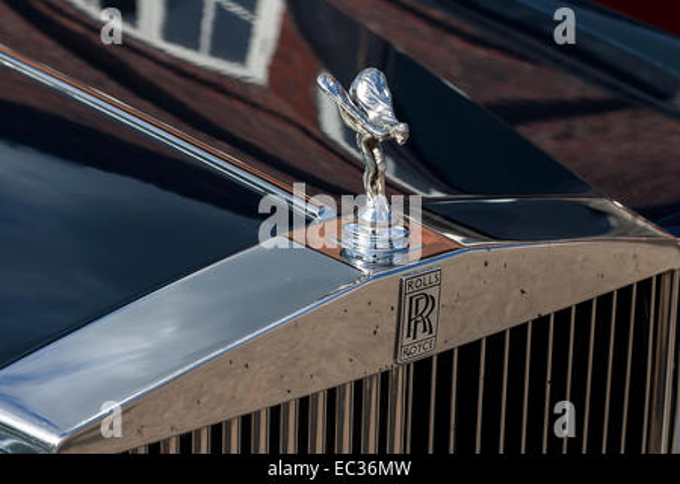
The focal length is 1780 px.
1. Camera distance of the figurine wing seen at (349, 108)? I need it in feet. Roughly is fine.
around 4 feet
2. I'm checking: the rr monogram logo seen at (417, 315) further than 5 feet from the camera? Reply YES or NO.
NO
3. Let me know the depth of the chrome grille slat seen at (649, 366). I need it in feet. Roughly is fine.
around 4 feet
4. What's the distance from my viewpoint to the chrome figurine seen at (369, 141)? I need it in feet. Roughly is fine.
around 4 feet
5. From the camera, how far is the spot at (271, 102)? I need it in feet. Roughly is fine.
around 4 feet
